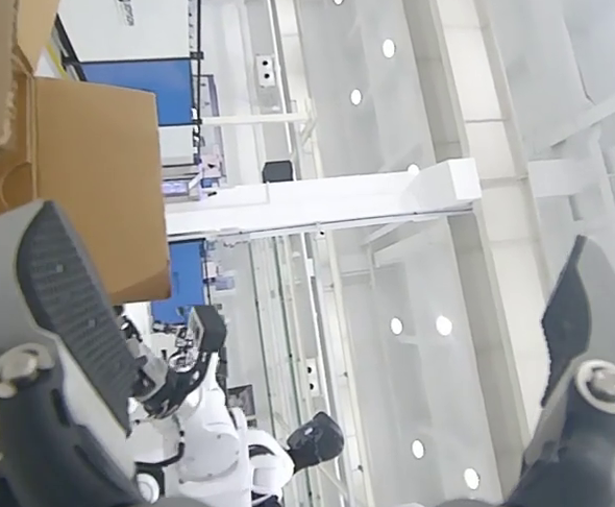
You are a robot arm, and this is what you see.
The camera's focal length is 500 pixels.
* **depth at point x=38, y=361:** 0.080 metres
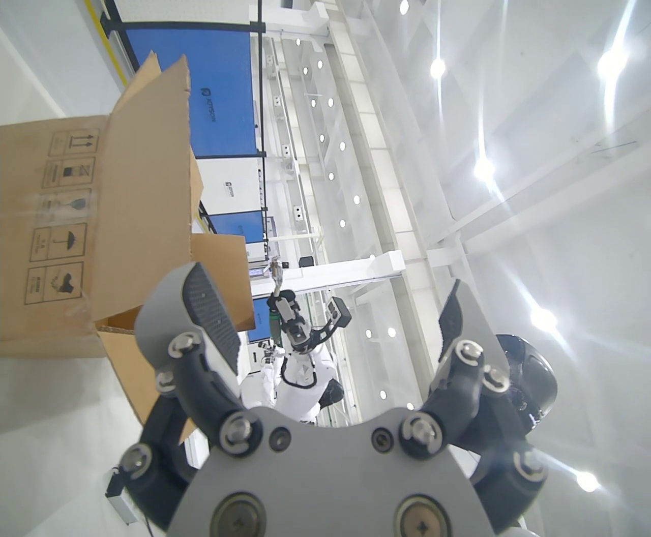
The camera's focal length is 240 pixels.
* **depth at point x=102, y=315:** 0.200 metres
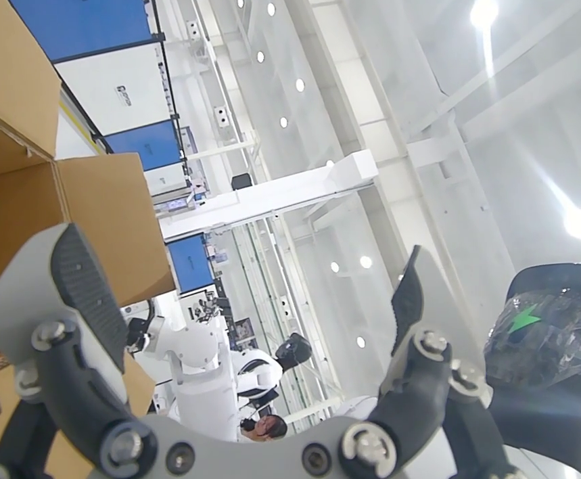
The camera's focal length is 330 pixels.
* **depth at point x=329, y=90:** 5.231 metres
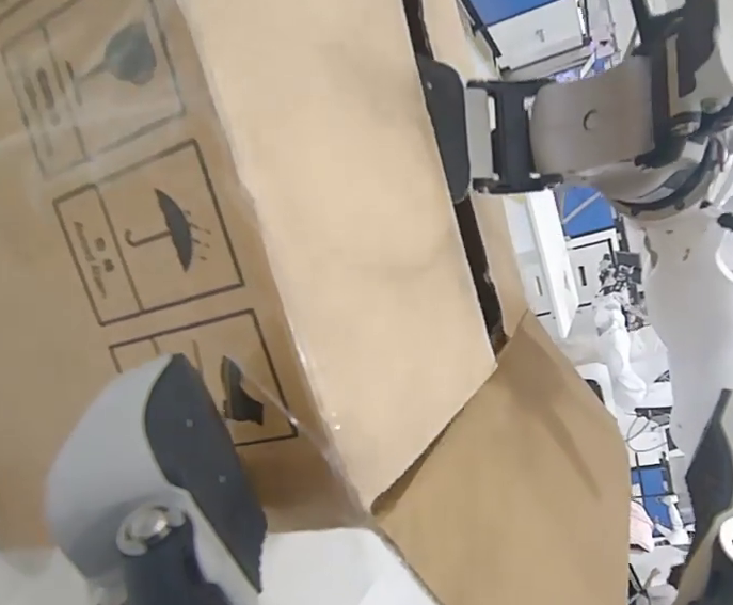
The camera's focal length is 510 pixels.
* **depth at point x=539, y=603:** 0.146 metres
